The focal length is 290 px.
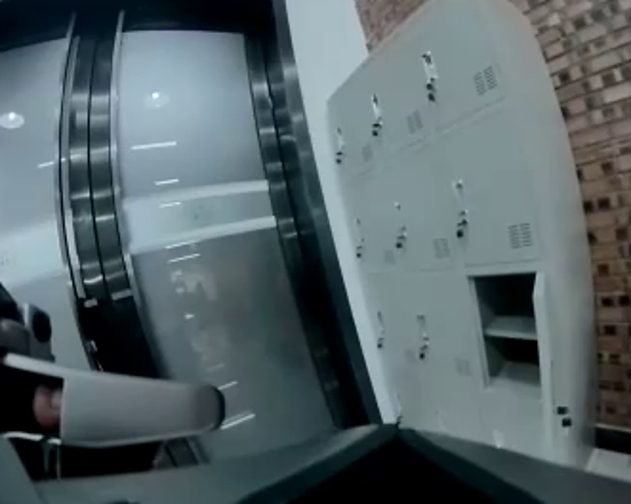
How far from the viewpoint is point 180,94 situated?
138.1 centimetres

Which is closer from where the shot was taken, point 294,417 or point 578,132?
point 578,132

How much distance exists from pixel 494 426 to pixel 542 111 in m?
1.086

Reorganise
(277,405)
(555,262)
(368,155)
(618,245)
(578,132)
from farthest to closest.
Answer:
1. (277,405)
2. (368,155)
3. (578,132)
4. (618,245)
5. (555,262)

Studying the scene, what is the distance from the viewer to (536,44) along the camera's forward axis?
0.743 metres

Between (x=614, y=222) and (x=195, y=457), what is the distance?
77.16 inches

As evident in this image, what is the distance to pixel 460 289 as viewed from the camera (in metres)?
0.841

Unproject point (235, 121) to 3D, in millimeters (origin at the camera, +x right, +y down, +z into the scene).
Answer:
(-434, -668, 1478)

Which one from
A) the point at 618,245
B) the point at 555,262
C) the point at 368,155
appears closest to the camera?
the point at 555,262

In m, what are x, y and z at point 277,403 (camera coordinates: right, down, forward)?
(-0.218, 0.741, 1.355)

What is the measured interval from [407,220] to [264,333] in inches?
33.77

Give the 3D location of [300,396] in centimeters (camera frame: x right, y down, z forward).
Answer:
(-10.5, 73.1, 140.4)

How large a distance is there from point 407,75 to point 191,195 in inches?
41.16

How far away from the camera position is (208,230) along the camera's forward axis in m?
1.363

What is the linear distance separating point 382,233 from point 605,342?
1.019 m

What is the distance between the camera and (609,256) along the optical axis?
665mm

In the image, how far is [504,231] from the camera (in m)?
0.669

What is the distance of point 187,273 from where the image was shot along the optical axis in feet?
4.269

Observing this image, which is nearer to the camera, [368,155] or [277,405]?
[368,155]

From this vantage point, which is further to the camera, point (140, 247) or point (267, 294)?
point (267, 294)

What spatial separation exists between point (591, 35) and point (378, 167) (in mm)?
961

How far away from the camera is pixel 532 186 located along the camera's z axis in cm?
57.3

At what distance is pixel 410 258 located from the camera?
1.034 meters
